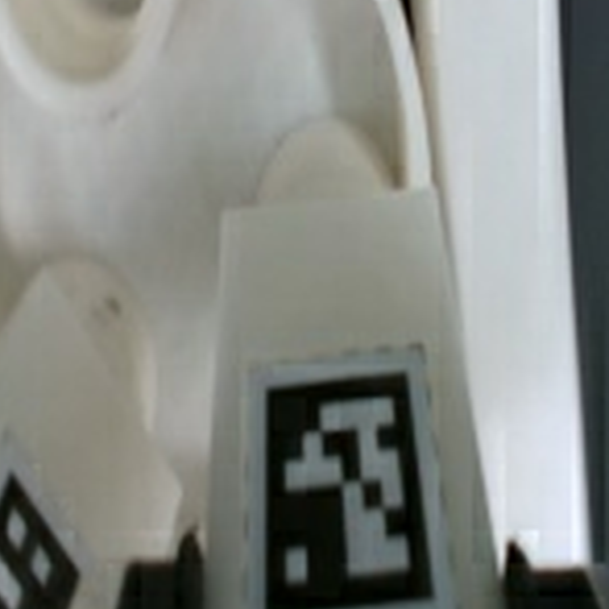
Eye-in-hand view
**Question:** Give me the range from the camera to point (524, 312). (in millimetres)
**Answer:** 124

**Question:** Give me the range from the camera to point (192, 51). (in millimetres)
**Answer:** 135

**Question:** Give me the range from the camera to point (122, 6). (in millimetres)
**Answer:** 132

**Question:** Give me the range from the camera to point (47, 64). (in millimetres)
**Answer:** 124

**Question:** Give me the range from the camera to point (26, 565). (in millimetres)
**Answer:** 107

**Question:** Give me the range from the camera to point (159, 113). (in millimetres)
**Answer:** 138

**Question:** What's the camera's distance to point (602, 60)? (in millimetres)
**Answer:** 141

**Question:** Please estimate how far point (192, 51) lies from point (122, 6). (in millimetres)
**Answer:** 15

